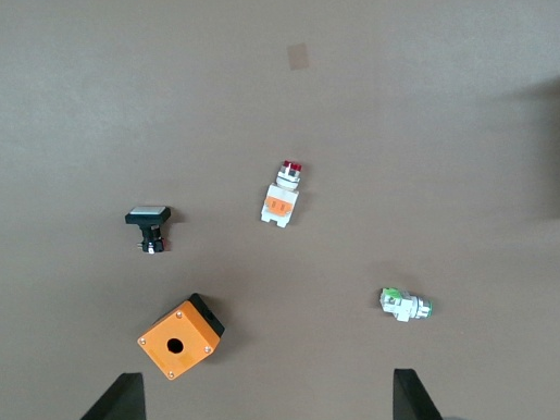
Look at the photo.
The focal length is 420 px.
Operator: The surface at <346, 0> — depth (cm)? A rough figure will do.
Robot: 50
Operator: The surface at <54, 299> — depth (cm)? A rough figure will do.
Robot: 62
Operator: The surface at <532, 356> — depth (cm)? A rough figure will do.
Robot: 56
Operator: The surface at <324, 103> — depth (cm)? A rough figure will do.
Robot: 53
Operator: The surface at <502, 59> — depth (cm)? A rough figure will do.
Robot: 50
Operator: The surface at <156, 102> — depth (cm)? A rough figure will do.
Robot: 55
